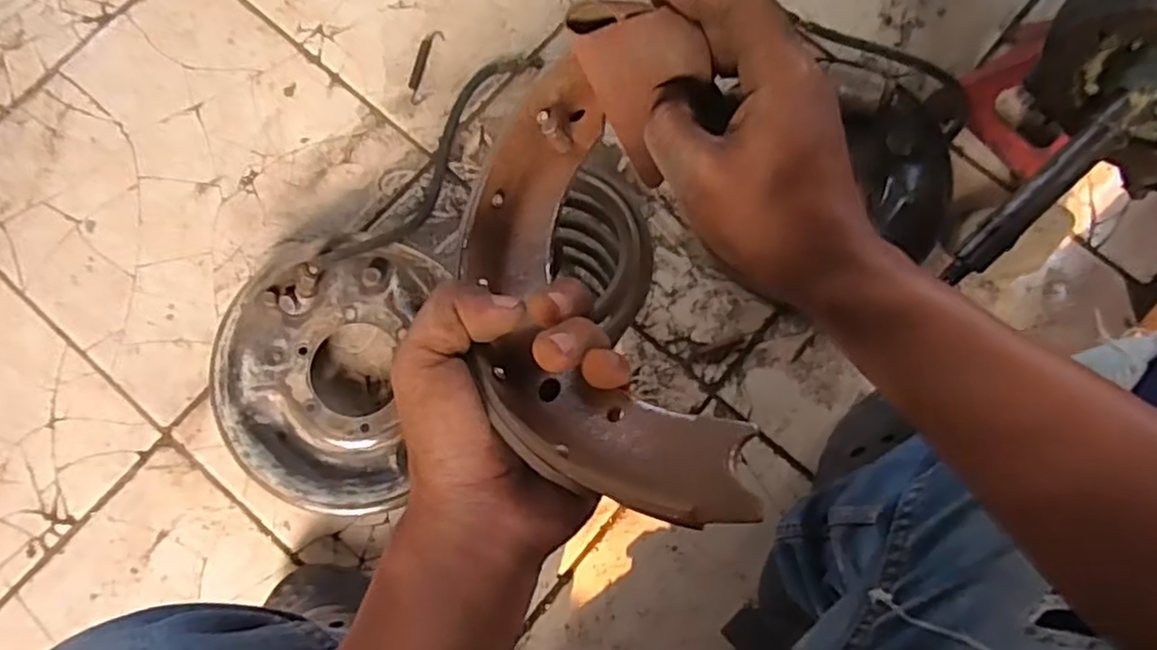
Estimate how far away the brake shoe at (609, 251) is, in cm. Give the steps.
Edges: (541, 76), (759, 523)
Real size across the view ≈ 19.9 cm
Apparent size = sqrt((759 - 541)^2 + (523 - 76)^2) = 497 px
Focal length ≈ 690 px
Depth = focal length * real size / apparent size = 690 * 19.9 / 497 = 27.6 cm
